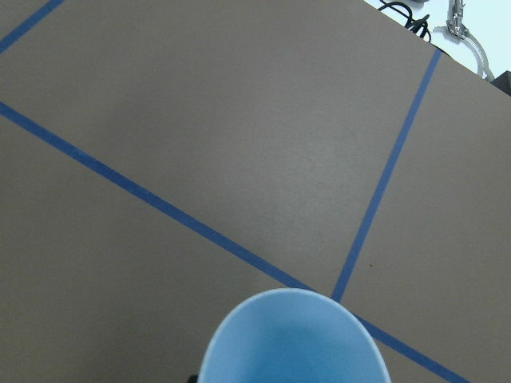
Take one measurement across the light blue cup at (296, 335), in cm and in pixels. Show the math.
Actual size: about 6.7 cm
Endpoints: (214, 335), (369, 335)
Size in pixels = 369 - 214 = 155 px
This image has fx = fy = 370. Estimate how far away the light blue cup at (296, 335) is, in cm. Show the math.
Distance from the camera = focal length * actual size / size in pixels = 370 * 6.7 / 155 = 16.0 cm
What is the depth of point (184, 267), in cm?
31.6
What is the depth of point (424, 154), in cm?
43.4
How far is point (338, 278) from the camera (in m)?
0.348
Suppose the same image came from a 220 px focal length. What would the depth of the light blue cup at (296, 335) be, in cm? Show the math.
Distance from the camera = focal length * actual size / size in pixels = 220 * 6.7 / 155 = 9.5 cm
